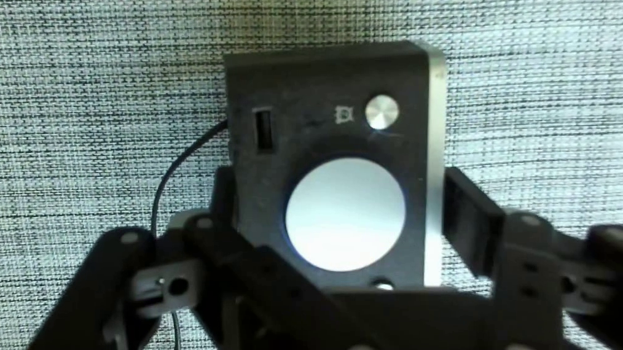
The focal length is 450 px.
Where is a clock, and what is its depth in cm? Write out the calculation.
Pixel: (332, 83)
Opposite edges: (233, 169), (443, 164)
Size in the image = √((443 − 233)² + (169 − 164)²) = 210 px
Real size ≈ 6.9 cm
Depth = focal length × real size / size in the image = 450 × 6.9 / 210 = 14.8 cm
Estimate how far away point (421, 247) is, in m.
0.15
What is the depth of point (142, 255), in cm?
10.6
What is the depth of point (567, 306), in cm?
11.5
